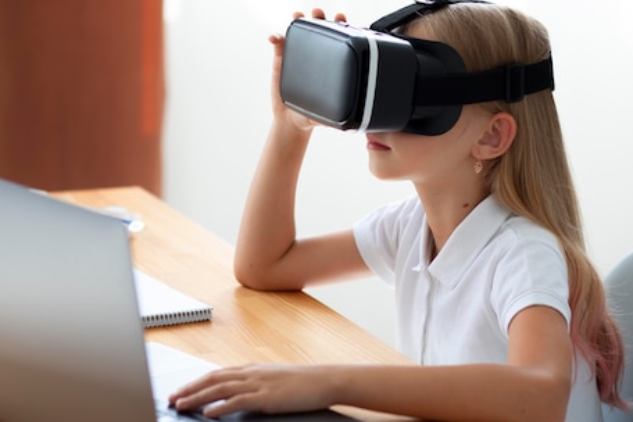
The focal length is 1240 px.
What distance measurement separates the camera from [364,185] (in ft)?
9.97

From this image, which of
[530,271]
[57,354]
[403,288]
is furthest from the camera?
[403,288]

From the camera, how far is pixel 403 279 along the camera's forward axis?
160 centimetres

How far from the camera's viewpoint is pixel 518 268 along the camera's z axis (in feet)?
4.44

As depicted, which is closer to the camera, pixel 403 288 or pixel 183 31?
pixel 403 288

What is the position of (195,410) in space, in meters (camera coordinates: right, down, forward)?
(-0.11, 0.18, 1.11)

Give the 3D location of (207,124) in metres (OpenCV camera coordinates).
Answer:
(-0.28, -0.22, 3.19)

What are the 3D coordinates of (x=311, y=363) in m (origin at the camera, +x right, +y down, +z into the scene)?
(-0.01, 0.16, 1.32)

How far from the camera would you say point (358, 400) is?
1.13 m

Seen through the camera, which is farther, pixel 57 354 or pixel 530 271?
pixel 530 271

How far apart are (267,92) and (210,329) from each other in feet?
5.66

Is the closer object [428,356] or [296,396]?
[296,396]

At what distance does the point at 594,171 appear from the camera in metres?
2.95

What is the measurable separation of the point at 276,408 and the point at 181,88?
216cm

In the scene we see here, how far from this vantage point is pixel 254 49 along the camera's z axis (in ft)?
10.2

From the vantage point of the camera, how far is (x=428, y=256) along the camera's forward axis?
155cm

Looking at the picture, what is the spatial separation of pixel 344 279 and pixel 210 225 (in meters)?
1.64

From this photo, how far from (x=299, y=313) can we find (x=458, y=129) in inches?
11.9

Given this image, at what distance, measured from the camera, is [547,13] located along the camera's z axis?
9.40ft

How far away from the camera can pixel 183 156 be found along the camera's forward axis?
3212 millimetres

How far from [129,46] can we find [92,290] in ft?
7.44

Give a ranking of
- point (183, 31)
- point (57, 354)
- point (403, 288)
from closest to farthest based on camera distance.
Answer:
point (57, 354)
point (403, 288)
point (183, 31)

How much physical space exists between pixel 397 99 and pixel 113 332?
477 millimetres
